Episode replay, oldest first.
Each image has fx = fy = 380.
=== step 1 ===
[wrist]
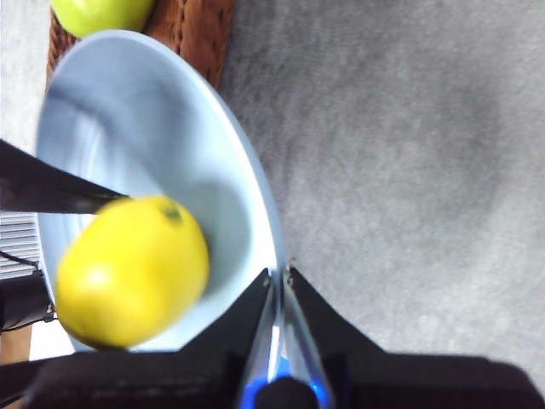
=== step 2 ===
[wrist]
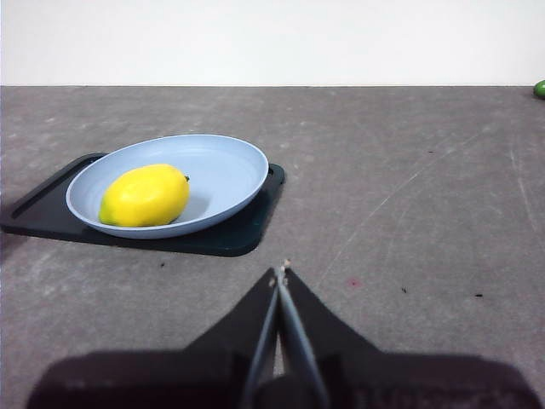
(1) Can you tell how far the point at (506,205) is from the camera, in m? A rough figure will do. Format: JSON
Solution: {"value_m": 0.38}
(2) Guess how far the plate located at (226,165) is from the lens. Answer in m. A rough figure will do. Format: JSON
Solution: {"value_m": 0.44}
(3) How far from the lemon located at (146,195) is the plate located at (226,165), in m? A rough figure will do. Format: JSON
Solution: {"value_m": 0.13}
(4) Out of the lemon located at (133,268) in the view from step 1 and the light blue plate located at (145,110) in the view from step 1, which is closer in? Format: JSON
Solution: {"value": "lemon"}
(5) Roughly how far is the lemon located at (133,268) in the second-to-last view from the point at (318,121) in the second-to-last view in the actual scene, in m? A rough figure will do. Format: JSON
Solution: {"value_m": 0.16}
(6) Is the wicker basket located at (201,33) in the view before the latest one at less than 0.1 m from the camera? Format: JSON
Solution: {"value": false}
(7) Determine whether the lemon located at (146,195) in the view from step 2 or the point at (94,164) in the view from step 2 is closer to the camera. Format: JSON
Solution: {"value": "lemon located at (146,195) in the view from step 2"}
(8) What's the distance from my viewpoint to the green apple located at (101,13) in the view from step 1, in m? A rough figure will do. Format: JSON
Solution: {"value_m": 0.30}
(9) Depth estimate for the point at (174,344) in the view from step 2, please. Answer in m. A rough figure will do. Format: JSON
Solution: {"value_m": 0.26}
